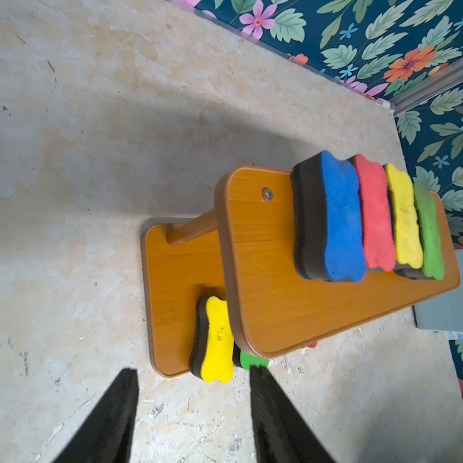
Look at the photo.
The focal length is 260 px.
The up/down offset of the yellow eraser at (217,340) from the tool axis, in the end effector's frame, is 10.9 cm down.
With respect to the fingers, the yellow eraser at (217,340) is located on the right.
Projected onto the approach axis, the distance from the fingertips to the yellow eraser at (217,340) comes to 11.4 cm.
